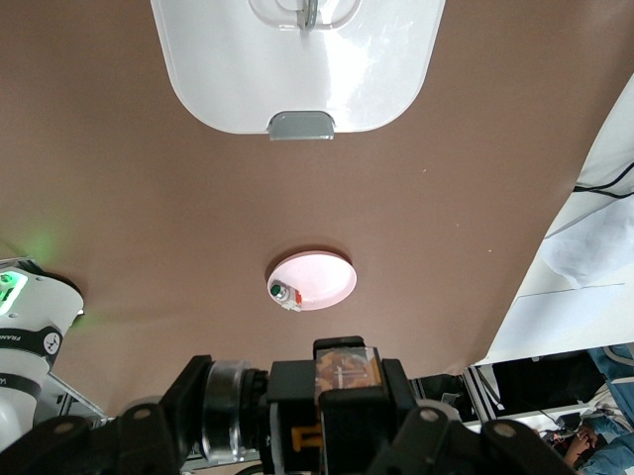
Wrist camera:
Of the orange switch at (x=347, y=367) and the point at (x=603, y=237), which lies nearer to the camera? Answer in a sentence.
The orange switch at (x=347, y=367) is nearer the lens.
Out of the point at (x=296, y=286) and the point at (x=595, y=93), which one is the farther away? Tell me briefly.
the point at (x=296, y=286)
